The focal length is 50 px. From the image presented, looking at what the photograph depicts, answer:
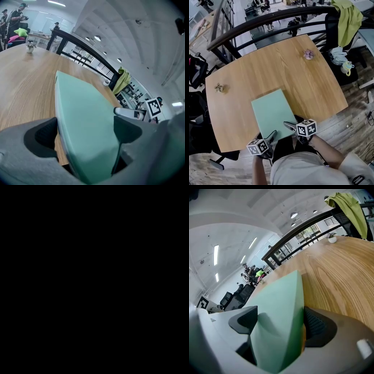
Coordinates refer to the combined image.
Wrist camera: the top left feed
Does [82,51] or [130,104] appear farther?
[82,51]

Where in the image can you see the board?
[79, 115]

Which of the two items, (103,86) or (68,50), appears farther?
(68,50)

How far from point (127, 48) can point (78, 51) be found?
5650 millimetres

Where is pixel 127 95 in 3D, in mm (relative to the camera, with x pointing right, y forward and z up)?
(1324, 1888, -121)

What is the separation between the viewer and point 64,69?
0.347m

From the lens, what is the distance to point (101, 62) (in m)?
0.842

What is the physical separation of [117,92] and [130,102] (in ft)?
2.357

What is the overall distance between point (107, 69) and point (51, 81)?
762.9 cm

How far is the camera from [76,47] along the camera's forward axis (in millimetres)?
5469

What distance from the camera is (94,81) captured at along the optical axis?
0.566 meters

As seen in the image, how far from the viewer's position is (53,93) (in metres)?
0.183

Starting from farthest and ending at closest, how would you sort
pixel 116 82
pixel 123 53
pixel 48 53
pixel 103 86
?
pixel 123 53
pixel 116 82
pixel 103 86
pixel 48 53

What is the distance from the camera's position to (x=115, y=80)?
107.9 centimetres

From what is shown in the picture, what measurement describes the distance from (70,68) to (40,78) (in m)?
0.291

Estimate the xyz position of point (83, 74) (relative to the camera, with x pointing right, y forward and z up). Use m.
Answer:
(-0.085, 0.487, 0.165)

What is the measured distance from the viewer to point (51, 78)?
0.716 feet

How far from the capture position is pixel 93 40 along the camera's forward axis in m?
4.816
